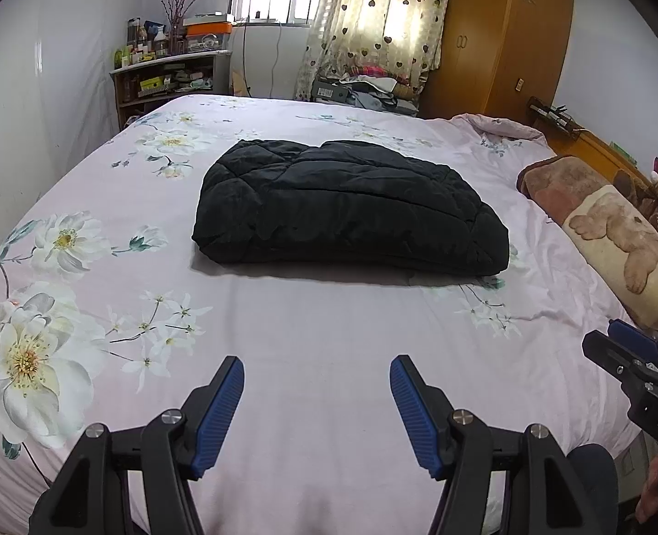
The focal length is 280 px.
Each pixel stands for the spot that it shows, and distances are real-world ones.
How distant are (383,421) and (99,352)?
12.06 inches

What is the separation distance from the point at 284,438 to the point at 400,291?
0.796 feet

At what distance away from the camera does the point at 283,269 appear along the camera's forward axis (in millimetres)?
363

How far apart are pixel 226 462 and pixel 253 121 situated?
872mm

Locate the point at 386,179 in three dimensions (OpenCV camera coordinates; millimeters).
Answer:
(80, -123, 376)

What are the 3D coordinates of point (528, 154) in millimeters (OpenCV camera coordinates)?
(928, -538, 990)

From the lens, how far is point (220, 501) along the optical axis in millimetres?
161

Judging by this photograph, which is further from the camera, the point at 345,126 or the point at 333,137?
the point at 345,126

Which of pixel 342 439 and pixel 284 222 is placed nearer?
pixel 342 439

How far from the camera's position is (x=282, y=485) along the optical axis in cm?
18.4

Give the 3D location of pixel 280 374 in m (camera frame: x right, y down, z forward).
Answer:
(-0.048, 0.105, 0.261)

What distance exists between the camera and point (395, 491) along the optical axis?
19.3 cm

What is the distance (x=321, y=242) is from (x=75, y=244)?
14.29 inches

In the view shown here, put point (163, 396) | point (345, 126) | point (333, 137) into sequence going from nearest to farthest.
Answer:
point (163, 396), point (333, 137), point (345, 126)

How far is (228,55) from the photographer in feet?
4.606

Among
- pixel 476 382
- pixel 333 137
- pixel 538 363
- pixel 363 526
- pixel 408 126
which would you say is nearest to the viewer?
pixel 363 526

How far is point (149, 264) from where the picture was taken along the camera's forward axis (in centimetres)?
31.6

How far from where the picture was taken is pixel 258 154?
0.404 meters

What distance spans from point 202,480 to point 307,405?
0.403ft

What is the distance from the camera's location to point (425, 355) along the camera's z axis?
12.20 inches

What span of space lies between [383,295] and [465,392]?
165 mm

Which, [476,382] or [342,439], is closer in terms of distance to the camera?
[342,439]

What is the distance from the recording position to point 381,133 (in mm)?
908
